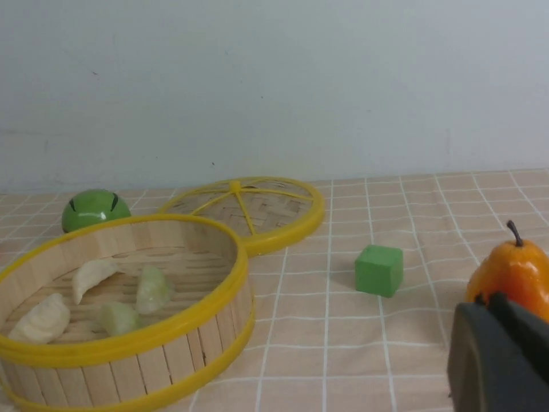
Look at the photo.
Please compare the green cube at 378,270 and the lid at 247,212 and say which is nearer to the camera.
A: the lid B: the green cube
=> B
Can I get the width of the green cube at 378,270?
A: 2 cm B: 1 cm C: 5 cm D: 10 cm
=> C
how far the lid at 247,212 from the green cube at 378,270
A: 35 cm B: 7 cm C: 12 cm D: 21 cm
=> D
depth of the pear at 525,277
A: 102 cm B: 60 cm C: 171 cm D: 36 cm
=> D
